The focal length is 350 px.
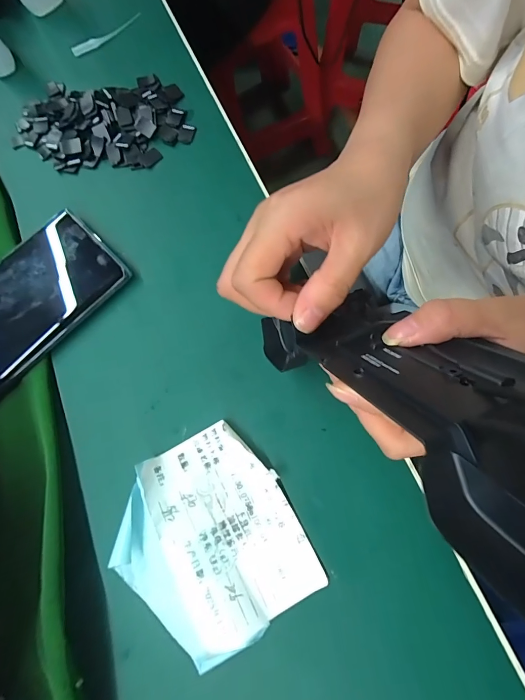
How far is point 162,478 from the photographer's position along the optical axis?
8.20 inches

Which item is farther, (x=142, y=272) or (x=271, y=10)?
(x=271, y=10)

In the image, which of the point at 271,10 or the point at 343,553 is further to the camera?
the point at 271,10

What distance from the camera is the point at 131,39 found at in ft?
0.922

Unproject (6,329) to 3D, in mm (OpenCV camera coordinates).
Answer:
(-158, -16, 227)

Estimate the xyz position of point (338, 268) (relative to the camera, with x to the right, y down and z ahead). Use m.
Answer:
(0.035, -0.038, 0.154)

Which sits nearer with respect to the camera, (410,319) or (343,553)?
(410,319)

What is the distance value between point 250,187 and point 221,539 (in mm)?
222

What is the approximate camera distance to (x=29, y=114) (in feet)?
0.883

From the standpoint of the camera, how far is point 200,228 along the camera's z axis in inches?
9.54

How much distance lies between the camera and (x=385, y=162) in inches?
6.35

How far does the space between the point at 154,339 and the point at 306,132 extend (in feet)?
3.245

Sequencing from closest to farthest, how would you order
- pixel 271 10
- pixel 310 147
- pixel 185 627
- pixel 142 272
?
pixel 185 627 < pixel 142 272 < pixel 271 10 < pixel 310 147

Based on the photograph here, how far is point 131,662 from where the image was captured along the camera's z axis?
199 mm

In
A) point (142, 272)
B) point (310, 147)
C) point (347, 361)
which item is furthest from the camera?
point (310, 147)

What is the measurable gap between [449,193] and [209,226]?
0.715 feet

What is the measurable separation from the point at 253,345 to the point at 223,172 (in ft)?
0.432

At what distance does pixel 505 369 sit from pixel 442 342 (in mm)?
28

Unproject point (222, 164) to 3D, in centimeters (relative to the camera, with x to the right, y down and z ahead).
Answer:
(-2.9, -13.9, 24.6)

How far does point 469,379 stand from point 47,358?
0.228m

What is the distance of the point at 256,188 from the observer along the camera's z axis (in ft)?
0.783

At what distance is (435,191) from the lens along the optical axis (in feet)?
1.006

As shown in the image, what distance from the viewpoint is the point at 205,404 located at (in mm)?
218
